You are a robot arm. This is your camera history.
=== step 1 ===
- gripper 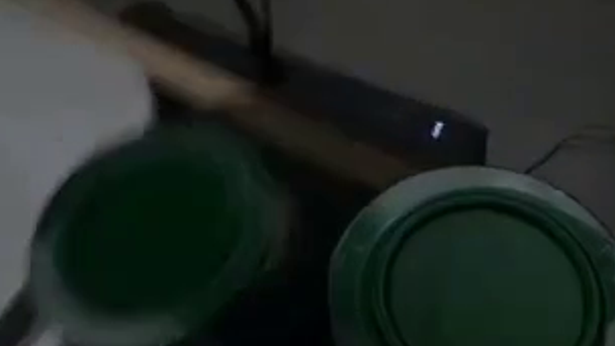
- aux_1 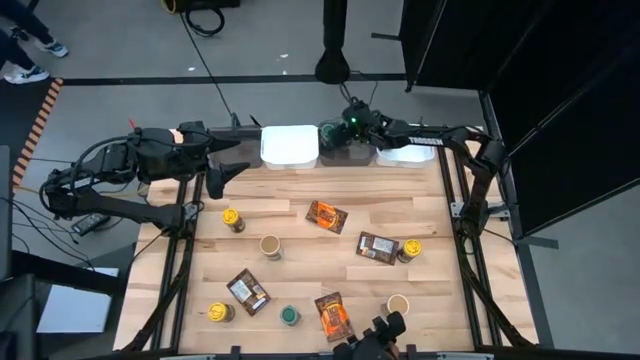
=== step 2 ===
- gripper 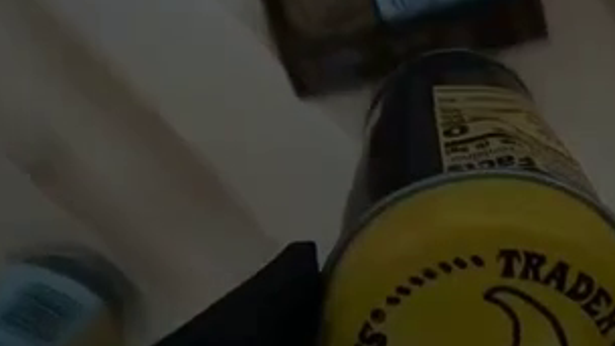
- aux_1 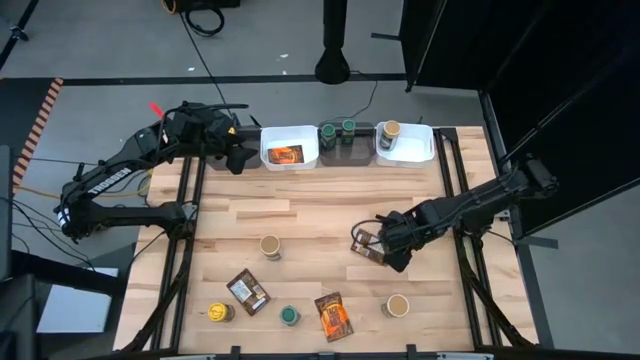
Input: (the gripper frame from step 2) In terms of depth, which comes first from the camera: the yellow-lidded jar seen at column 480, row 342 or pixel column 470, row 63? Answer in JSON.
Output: {"result": "yellow-lidded jar seen at column 480, row 342"}
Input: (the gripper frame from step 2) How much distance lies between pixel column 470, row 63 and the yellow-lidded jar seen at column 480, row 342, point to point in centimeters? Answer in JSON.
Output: {"result_cm": 9.8}
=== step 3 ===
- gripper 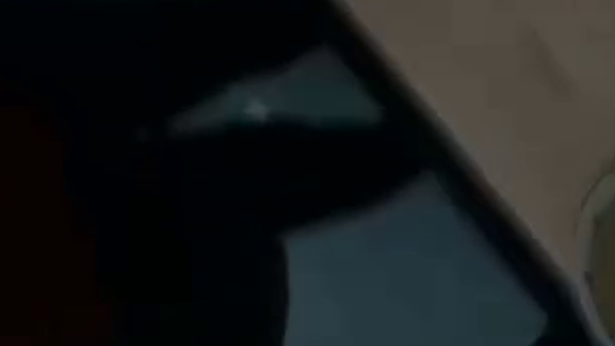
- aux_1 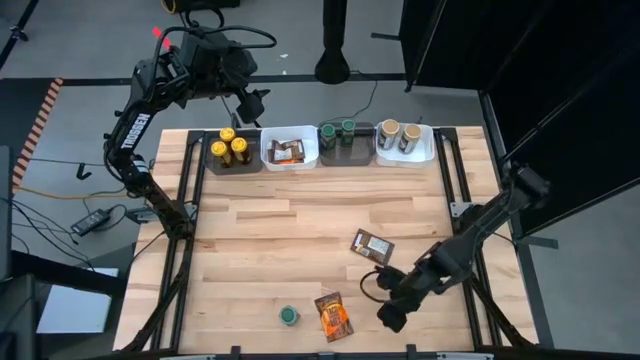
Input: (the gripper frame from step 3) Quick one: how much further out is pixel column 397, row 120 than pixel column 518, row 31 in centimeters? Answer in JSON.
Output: {"result_cm": 5.1}
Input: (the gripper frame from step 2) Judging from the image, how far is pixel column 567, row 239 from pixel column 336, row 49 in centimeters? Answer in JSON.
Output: {"result_cm": 12.3}
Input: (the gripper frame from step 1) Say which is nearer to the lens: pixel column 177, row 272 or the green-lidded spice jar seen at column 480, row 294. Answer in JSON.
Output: {"result": "green-lidded spice jar seen at column 480, row 294"}
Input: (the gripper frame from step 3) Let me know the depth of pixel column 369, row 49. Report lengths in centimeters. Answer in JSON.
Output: {"result_cm": 26.0}
